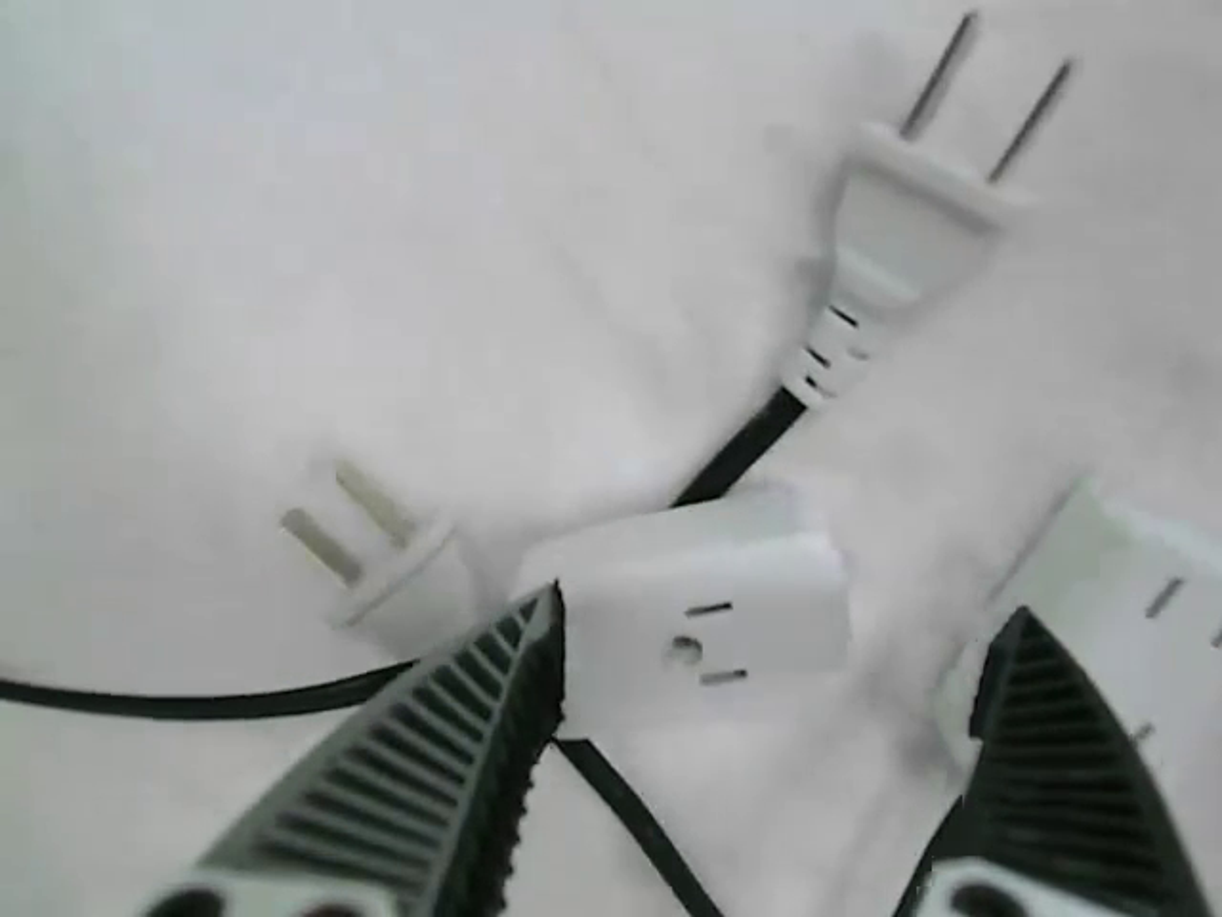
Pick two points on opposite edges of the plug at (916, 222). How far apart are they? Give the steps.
Real size ≈ 2.1 cm
Edge pixels: (844, 185), (986, 258)
Apparent size = √((986 - 844)² + (258 - 185)²) = 160 px
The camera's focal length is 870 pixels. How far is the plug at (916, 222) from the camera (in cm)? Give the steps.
Distance = focal length × real size / apparent size = 870 × 2.1 / 160 = 11.4 cm
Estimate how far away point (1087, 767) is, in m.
0.089
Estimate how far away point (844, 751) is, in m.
0.146
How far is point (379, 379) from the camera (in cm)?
11.8
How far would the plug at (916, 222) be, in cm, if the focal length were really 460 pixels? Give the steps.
Distance = focal length × real size / apparent size = 460 × 2.1 / 160 = 6.0 cm
